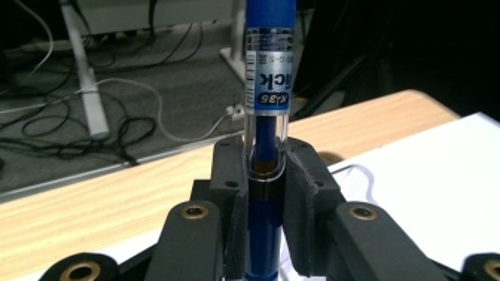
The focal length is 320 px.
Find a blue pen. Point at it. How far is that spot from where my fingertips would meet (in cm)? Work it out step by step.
Where the fingertips would meet: at (268, 167), depth ≈ 11.2 cm
Blue pen: at (264, 144), depth ≈ 9.7 cm
Forward = object depth - fingertip depth = 9.7 - 11.2 = -1.5 cm
Right of the fingertips ≈ -0.3 cm
Down from the fingertips ≈ -0.7 cm
Straight-line distance = √(forward² + right² + down²) = √((-1.5)² + (-0.3)² + (-0.7)²) = 1.7 cm
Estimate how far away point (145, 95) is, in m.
1.482
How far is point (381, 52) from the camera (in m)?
1.240
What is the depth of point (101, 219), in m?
0.305
